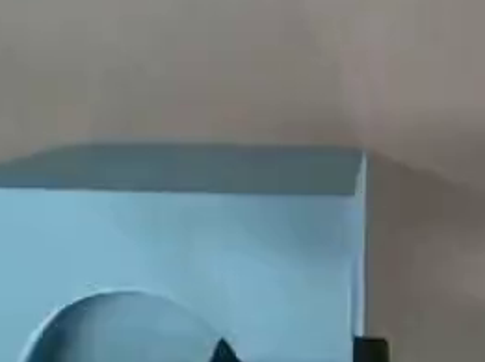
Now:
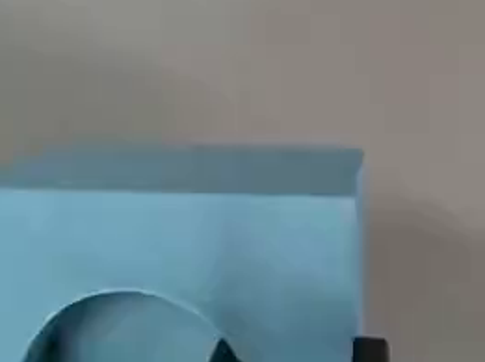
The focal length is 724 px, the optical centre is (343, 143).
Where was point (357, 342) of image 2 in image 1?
on the gripper
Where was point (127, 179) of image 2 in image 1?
moved
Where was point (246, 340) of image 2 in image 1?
moved
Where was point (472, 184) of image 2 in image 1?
out of view
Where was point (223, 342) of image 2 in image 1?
moved
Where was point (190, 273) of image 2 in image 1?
moved
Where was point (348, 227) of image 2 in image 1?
moved
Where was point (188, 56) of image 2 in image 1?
out of view
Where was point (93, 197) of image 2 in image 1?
moved
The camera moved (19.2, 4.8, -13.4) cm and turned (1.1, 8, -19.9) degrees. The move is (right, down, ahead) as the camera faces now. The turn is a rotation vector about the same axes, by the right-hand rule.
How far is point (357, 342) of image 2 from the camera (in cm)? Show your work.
Same point in image 1: it moves with the camera, so can't triangulate
Depth by eye ~ 14.8 cm
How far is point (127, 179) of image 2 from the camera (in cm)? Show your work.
Same point in image 1: it moved, so can't triangulate
Depth by eye ~ 15.4 cm
